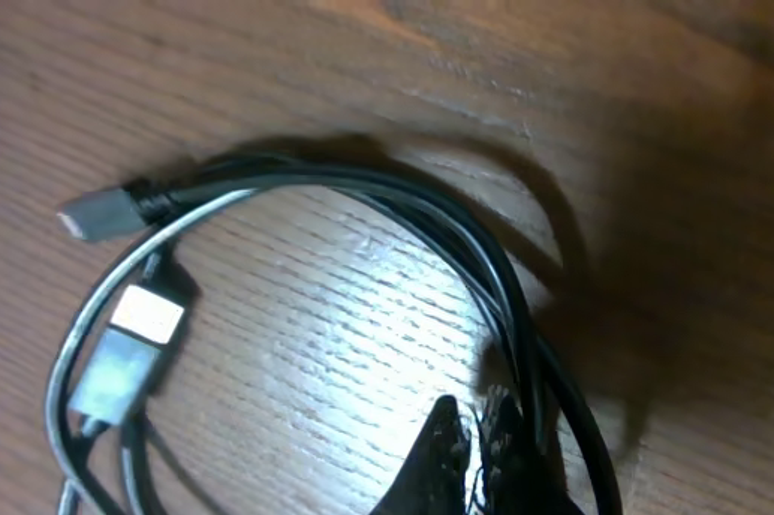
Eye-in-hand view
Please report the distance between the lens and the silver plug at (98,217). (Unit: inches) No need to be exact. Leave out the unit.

4

